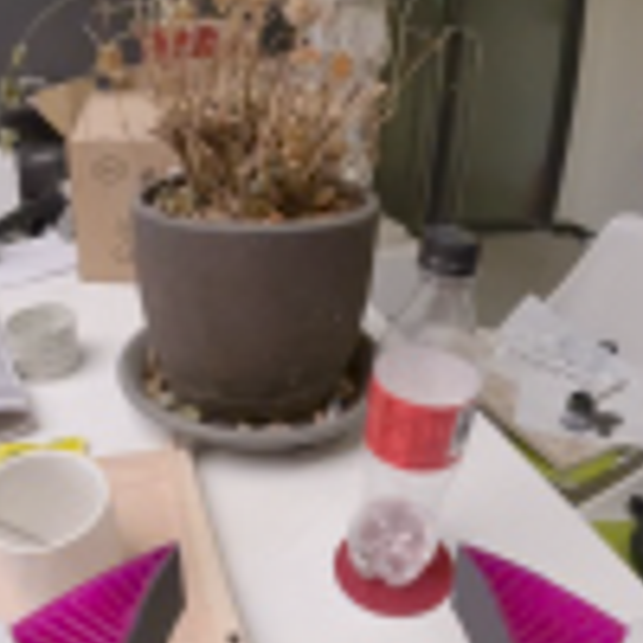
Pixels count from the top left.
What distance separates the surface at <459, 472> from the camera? The depth is 47.9 cm.
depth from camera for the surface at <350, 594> Depth: 35.3 cm.
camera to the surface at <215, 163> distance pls It's 47.7 cm away.
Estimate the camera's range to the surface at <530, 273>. 327.6 cm.
